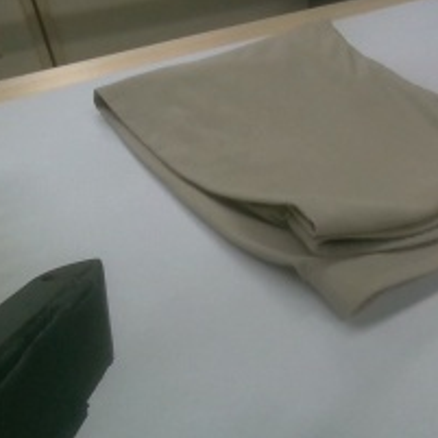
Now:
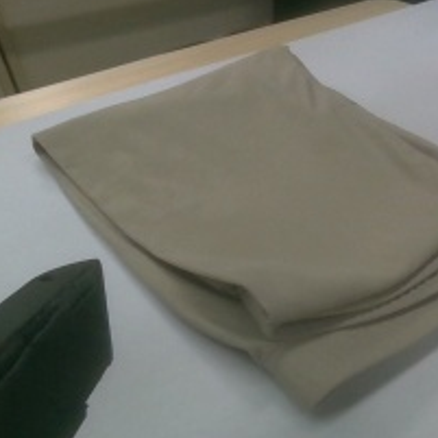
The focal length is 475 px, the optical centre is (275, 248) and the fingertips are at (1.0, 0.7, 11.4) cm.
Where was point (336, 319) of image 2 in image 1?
[374, 243]
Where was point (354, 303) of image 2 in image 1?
[390, 230]
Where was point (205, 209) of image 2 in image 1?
[253, 155]
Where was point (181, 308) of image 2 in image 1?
[232, 233]
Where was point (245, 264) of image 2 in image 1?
[291, 195]
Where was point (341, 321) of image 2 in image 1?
[377, 245]
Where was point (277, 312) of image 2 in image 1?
[323, 227]
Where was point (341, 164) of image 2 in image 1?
[378, 121]
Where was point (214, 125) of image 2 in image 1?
[261, 85]
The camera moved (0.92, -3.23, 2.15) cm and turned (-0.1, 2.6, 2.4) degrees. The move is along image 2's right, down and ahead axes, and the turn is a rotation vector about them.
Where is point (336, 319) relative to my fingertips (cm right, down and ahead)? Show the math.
In image 1: (374, 243)
Lens distortion: small
Without the rotation = (374, 243) rotated by (0.1, -2.6, -2.4) degrees = (351, 239)
Parallax in y = 239 - 319 = -80 px
Pixels from centre = 239 - 248 = -9 px
Depth = (focal length * move down - pixels from centre * move ahead) / parallax = (475 * (-3.23) - (-9) * 2.15) / (-80) = (-1534.25 - (-19.35)) / (-80) = -1514.9 / (-80) = 18.9 cm
Right of the camera = (x - centre x) * depth / focal length = (336 - 275) * 18.9 / 475 = 2.4 cm
Down from the camera = (y - centre y) * depth / focal length = (319 - 248) * 18.9 / 475 = 2.8 cm
From the fingertips = (right, down, depth) - fingertips = (2.4, 2.8, 18.9) - (1.0, 0.7, 11.4) = (1.4, 2.1, 7.5) cm
Between the fingers? no
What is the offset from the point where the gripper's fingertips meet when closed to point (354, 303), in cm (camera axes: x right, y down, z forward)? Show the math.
In image 1: (390, 230)
Lens distortion: small
Without the rotation = (390, 230) rotated by (0.1, -2.6, -2.4) degrees = (367, 225)
Parallax in y = 225 - 303 = -78 px
Pixels from centre = 225 - 248 = -23 px
Depth = (focal length * move down - pixels from centre * move ahead) / parallax = (475 * (-3.23) - (-23) * 2.15) / (-78) = (-1534.25 - (-49.45)) / (-78) = -1484.8 / (-78) = 19.0 cm
Right of the camera = (x - centre x) * depth / focal length = (354 - 275) * 19.0 / 475 = 3.2 cm
Down from the camera = (y - centre y) * depth / focal length = (303 - 248) * 19.0 / 475 = 2.2 cm
From the fingertips = (right, down, depth) - fingertips = (3.2, 2.2, 19.0) - (1.0, 0.7, 11.4) = (2.2, 1.5, 7.6) cm
Between the fingers? no
